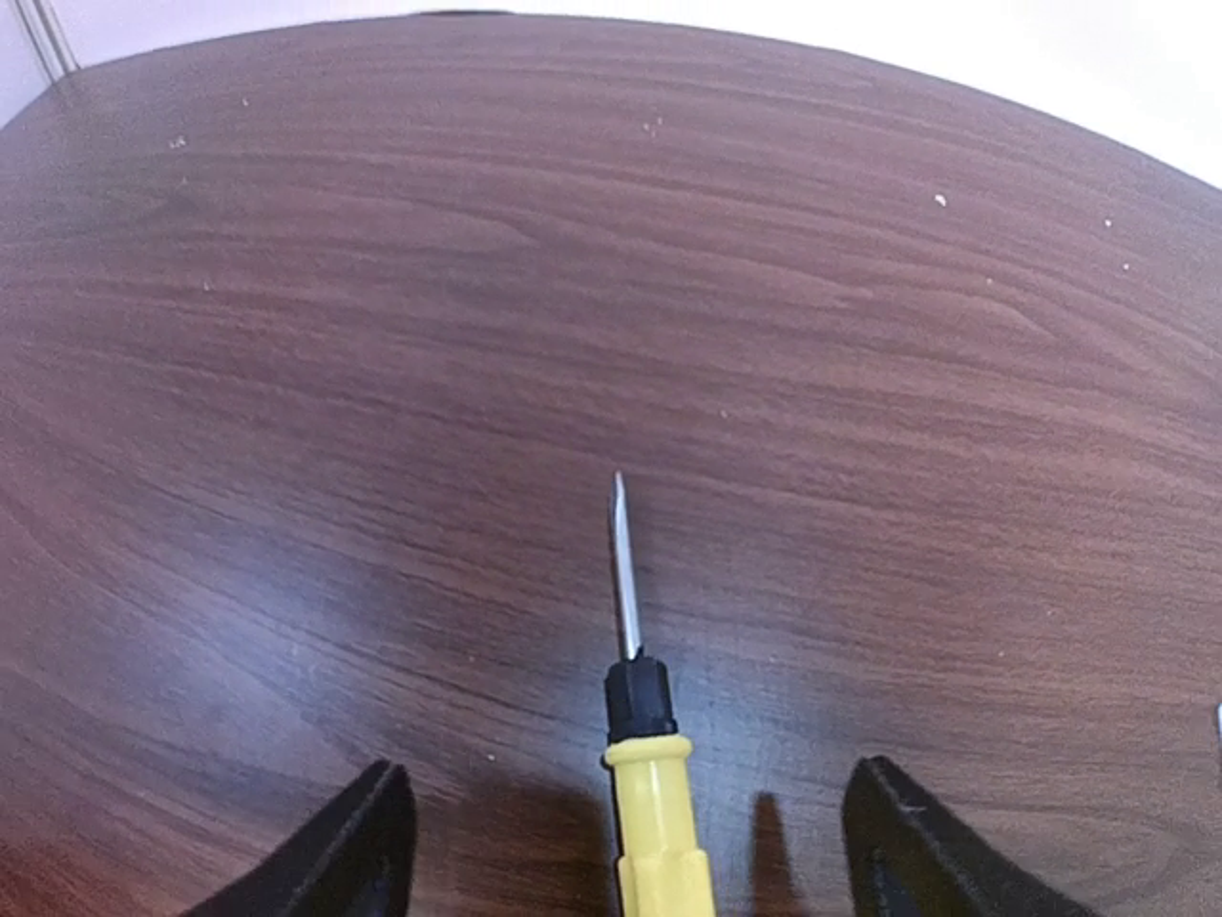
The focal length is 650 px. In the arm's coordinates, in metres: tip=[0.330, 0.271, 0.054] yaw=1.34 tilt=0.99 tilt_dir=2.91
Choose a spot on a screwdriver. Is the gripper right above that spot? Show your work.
Screwdriver: pixel (663, 864)
Where the gripper would land: (632, 807)
Gap right in the image: about 0.006 m
Gap up in the image: about -0.013 m
Image right, in the arm's axes = (cos(yaw), sin(yaw)) = (cos(1.34), sin(1.34)) = (0.229, 0.973)
Image up, in the arm's axes = (-sin(yaw), cos(yaw)) = (-0.973, 0.229)
Move = gap right * image right + gap up * image up = 0.006 * (0.229, 0.973) + (-0.013) * (-0.973, 0.229) = (0.014, 0.003) m
Goal = tip + move = (0.330, 0.271) + (0.014, 0.003) = (0.344, 0.274) m
Distance to move = sqrt(0.014^2 + 0.003^2) = 0.014 m
Lined up (within 0.02 m)? 0.014 < 0.02, so yes
